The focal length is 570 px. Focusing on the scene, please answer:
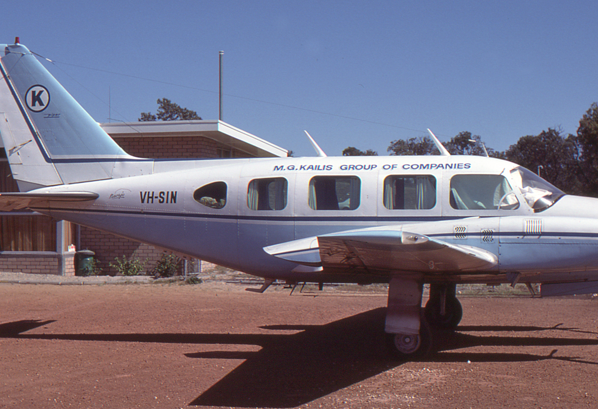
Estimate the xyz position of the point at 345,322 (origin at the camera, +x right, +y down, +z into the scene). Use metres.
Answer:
(0.86, 2.19, 10.52)

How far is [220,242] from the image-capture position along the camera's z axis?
885 centimetres

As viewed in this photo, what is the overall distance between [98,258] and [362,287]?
27.5 feet

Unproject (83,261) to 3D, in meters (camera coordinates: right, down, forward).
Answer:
(-6.45, 1.71, 17.59)

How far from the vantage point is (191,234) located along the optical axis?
904cm

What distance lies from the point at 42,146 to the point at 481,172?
7.37 metres

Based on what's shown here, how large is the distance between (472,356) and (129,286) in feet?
34.4

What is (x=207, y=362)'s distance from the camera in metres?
7.81

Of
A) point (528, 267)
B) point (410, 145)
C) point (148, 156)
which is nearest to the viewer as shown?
point (528, 267)

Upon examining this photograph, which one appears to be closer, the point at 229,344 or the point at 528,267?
the point at 528,267

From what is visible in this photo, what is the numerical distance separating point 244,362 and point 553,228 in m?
4.41

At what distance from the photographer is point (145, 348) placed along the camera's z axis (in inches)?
347

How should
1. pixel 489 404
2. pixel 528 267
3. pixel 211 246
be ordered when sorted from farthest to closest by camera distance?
pixel 211 246 > pixel 528 267 > pixel 489 404

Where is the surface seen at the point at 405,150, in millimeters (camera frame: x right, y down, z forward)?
(8647, -4360, 45489)

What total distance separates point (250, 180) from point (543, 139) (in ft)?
138

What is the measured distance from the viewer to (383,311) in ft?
37.7

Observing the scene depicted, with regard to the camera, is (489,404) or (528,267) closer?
(489,404)

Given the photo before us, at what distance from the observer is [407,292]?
297 inches

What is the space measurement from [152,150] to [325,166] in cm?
1077

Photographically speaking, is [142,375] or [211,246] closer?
[142,375]

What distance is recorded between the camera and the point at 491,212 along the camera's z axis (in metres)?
7.76

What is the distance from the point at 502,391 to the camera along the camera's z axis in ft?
20.0

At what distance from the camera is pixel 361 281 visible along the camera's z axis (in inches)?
334
